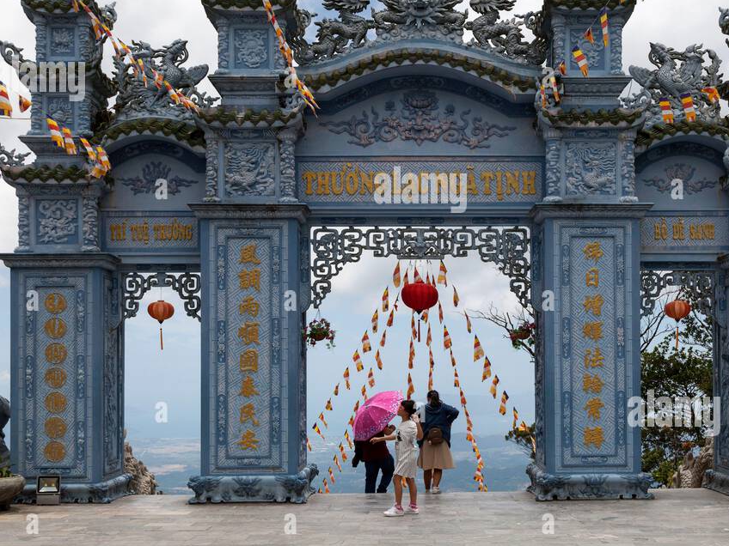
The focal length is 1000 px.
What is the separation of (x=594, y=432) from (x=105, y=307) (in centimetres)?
523

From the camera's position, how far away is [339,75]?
33.5 feet

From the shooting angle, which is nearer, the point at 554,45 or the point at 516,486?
the point at 554,45

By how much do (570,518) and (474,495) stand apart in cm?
174

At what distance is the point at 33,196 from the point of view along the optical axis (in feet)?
34.9

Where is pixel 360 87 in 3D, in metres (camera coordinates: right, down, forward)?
(-0.04, -1.96, 10.46)

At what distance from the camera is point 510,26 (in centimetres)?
1048

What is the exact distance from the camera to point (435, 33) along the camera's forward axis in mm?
10399

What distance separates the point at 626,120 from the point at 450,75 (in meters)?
1.88

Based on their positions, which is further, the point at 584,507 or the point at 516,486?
the point at 516,486

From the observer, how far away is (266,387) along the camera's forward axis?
10.2m

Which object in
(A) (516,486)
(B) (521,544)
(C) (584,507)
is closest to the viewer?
(B) (521,544)

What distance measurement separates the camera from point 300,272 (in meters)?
10.4

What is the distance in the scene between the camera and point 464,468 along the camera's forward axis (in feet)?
48.4

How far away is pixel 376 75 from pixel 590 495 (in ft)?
15.8

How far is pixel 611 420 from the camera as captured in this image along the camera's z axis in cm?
1004

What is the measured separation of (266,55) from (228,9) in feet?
2.00

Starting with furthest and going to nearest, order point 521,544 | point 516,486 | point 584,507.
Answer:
point 516,486 > point 584,507 > point 521,544

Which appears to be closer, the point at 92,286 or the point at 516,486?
the point at 92,286

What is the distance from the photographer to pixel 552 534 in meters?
8.18

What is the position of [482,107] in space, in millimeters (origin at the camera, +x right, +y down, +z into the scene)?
(1259, -1765, 10520)

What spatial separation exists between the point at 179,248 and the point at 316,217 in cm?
151

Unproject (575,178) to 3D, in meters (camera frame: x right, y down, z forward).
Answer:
(2.18, -0.97, 10.18)
